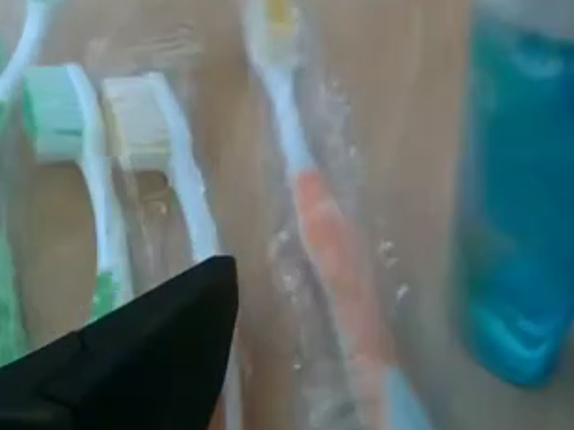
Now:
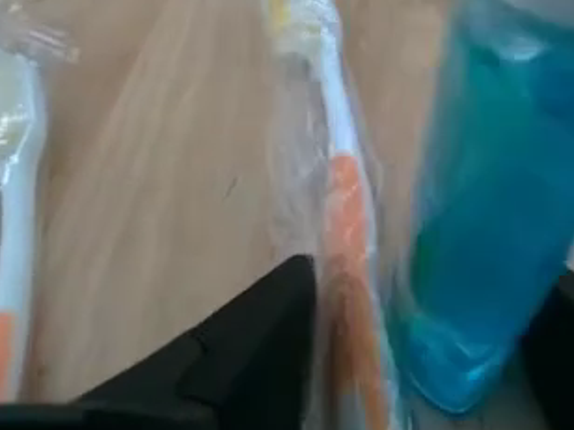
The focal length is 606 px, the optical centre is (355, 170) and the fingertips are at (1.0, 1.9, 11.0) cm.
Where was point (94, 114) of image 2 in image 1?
[228, 104]
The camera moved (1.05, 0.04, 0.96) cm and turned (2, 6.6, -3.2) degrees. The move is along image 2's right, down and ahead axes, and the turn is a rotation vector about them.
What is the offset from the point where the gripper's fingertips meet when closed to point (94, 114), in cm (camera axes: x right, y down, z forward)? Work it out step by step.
Match in image 1: (228, 104)
Lens distortion: small
Corrected for the turn = (228, 104) rotated by (-2, -6.6, 3.2) degrees = (157, 114)
Disparity in x = 157 - 94 = 63 px
Pixels from centre = 157 - 355 = -198 px
Depth = (focal length · move right - pixels from centre · move ahead) / disparity = (606 · 1.05 - (-198) · 0.96) / 63 = (636.3 - (-190.08)) / 63 = 826.38 / 63 = 13.1 cm
Right of the camera = (x - centre x) · depth / focal length = (94 - 355) · 13.1 / 606 = -5.6 cm
Down from the camera = (y - centre y) · depth / focal length = (114 - 170) · 13.1 / 606 = -1.2 cm
From the fingertips = (right, down, depth) - fingertips = (-5.6, -1.2, 13.1) - (1.0, 1.9, 11.0) = (-6.6, -3.1, 2.1) cm
Between the fingers? no
